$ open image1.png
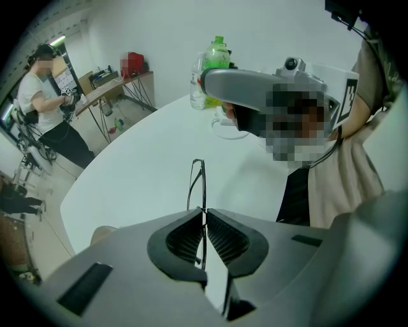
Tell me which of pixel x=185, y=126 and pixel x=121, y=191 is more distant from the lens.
That's pixel x=185, y=126.
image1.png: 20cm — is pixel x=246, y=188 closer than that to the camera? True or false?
false
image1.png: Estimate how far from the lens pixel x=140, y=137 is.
I'd say 30.1cm.
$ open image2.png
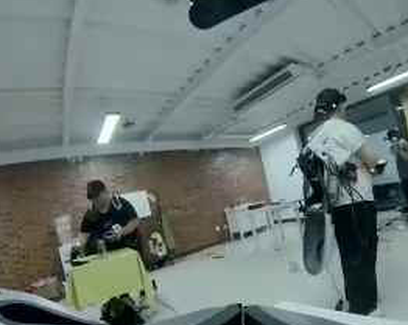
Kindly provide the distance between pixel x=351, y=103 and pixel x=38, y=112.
Estimated: 567.2cm.
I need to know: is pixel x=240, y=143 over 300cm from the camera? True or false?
true
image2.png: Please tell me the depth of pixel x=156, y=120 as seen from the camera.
The camera is 467.6cm from pixel x=156, y=120.
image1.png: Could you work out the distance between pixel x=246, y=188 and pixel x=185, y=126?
Somewhere around 29.3cm.
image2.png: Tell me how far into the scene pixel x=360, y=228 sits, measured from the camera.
The depth is 121.6cm.
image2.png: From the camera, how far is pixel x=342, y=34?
Approximately 278.0cm.
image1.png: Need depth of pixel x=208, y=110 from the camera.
Depth: 40.8cm.
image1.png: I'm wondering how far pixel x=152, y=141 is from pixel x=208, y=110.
Close to 27.9cm.
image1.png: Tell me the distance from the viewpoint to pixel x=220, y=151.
Its depth is about 30.5cm.
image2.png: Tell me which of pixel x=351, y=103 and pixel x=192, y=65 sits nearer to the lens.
Pixel x=192, y=65 sits closer.
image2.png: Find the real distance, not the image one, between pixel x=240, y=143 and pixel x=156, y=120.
My estimate is 217.1cm.
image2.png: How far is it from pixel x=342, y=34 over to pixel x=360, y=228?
About 287.1cm, straight-line.
